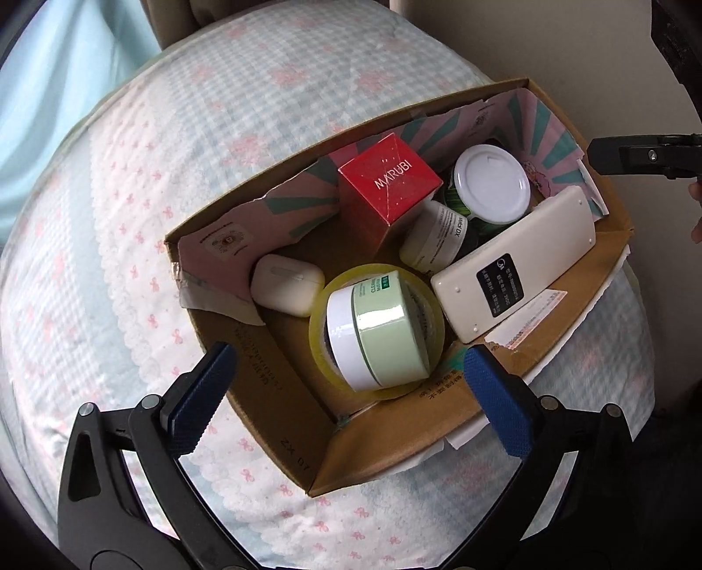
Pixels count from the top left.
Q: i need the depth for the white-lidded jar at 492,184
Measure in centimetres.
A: 18.7 cm
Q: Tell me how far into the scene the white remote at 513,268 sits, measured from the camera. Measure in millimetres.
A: 165 mm
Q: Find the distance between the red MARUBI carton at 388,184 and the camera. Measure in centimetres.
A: 13.3 cm
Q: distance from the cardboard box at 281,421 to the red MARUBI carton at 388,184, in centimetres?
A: 14.8 cm
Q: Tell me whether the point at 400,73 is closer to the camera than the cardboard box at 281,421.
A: No
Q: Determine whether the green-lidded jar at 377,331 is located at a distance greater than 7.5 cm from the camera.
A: Yes
